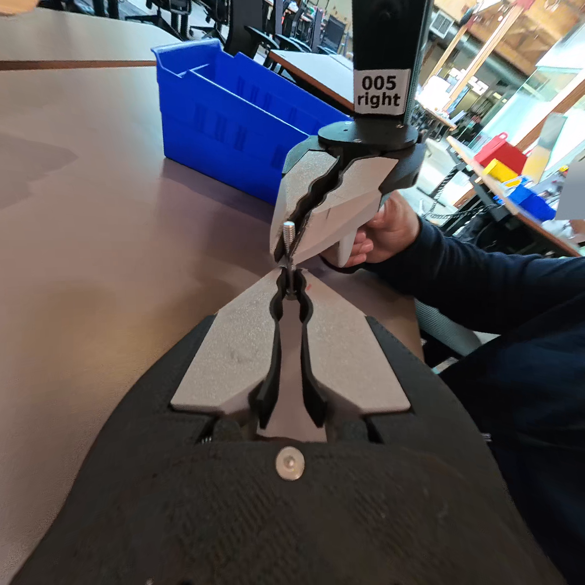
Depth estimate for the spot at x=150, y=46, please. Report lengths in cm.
53.4 cm
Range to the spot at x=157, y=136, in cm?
33.3 cm
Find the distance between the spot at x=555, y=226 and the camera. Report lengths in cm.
179.1 cm
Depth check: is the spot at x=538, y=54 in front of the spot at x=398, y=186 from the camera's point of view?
No
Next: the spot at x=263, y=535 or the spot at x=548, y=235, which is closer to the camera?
The spot at x=263, y=535
